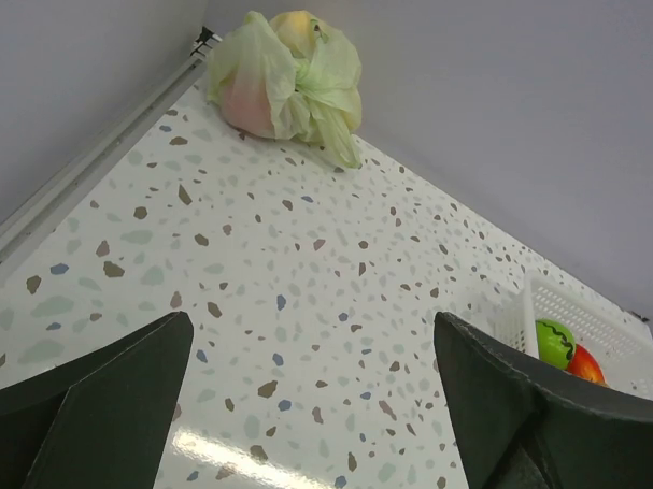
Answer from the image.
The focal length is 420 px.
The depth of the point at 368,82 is 73.9 centimeters.
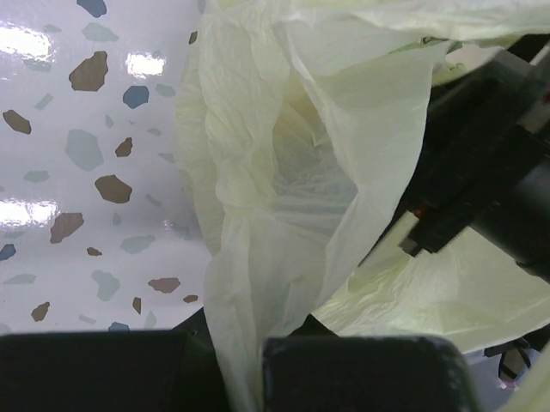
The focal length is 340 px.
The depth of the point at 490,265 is 25.0 centimeters.
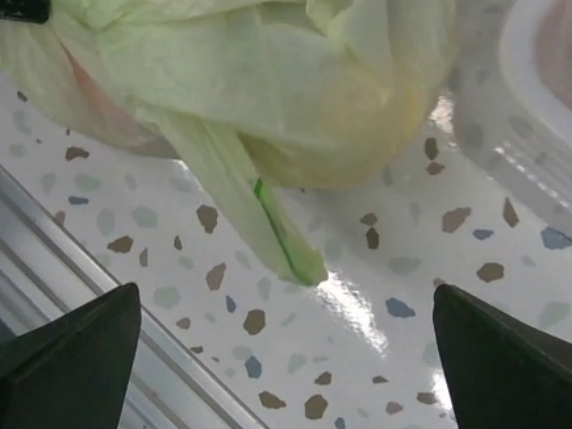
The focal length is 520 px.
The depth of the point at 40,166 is 38.0 centimeters.
